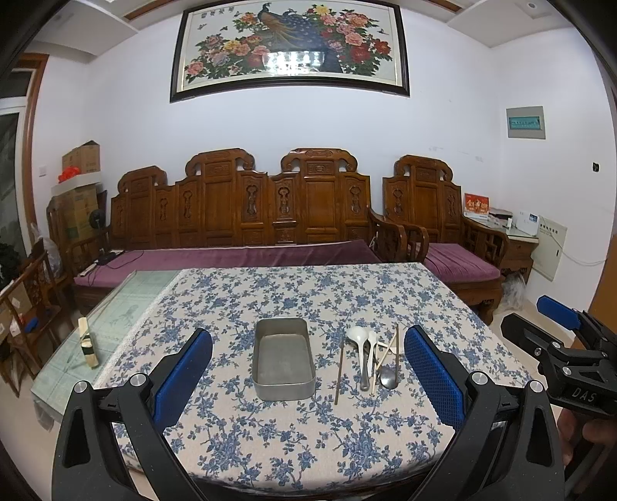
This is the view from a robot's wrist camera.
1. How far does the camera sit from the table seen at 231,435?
32 cm
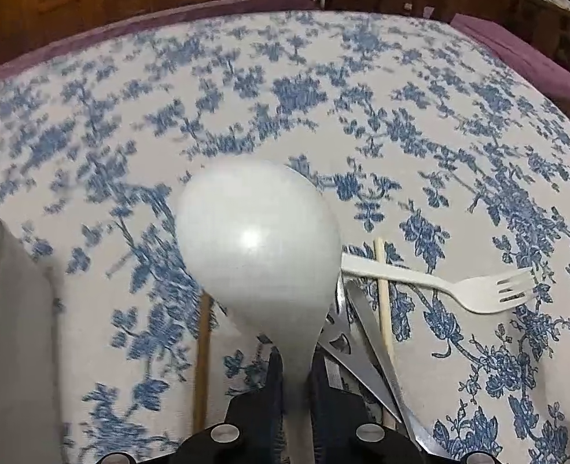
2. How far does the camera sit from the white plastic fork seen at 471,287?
18 cm
